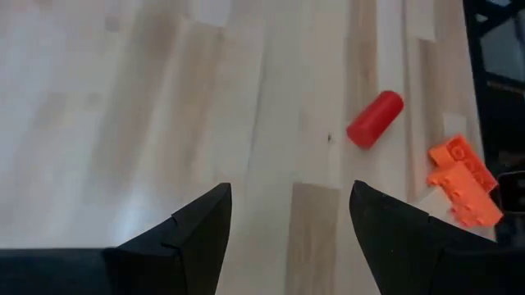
**Question:** Tell me if the red block at (365, 130) would slide into a 1 cm opening without touching the sides. (yes/no)
**Answer:** No.

**Question:** how long is the red block at (365, 130)
Use centimetres. Leave out the unit.
**Answer:** 6.6

**Question:** Please report the distance between the lens and the red block at (365, 130). Use centimetres. Leave out the unit.
**Answer:** 25.0

